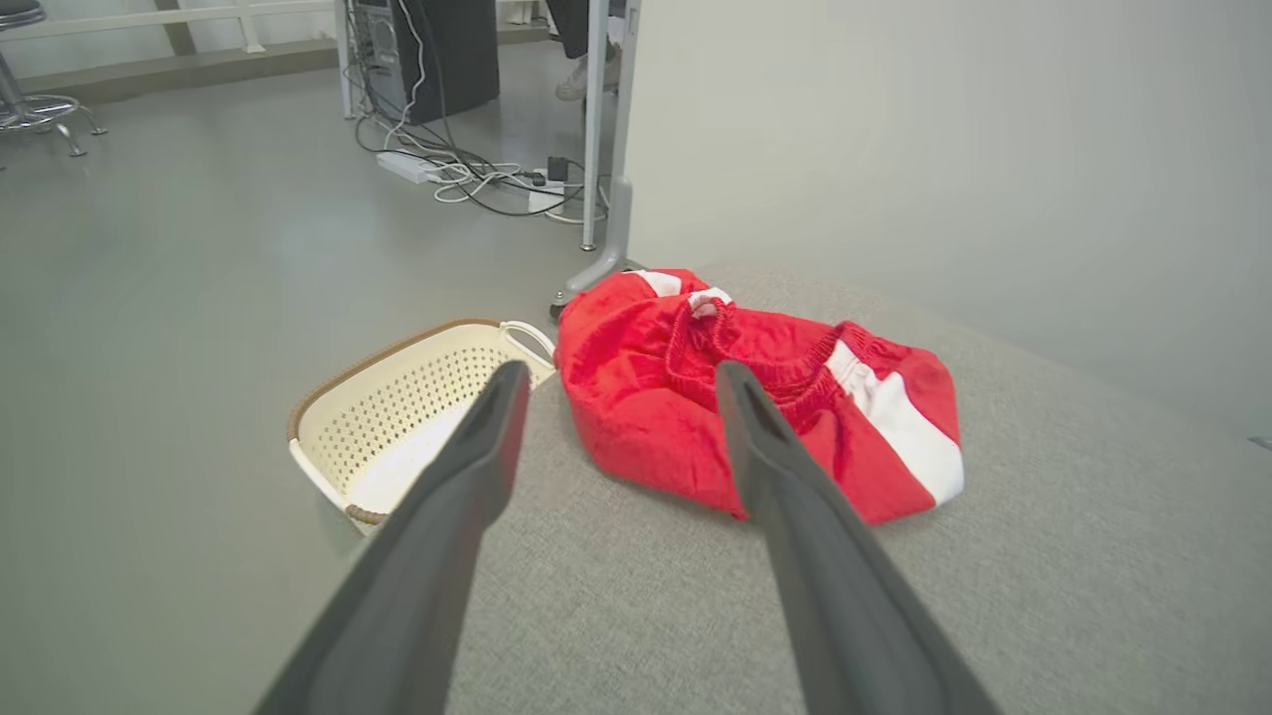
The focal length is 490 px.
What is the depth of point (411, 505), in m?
0.07
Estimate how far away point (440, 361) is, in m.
0.70
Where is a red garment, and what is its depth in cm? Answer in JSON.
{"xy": [859, 388], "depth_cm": 27.4}
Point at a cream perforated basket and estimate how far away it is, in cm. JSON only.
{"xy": [373, 423], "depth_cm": 62.8}
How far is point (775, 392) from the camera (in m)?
0.29
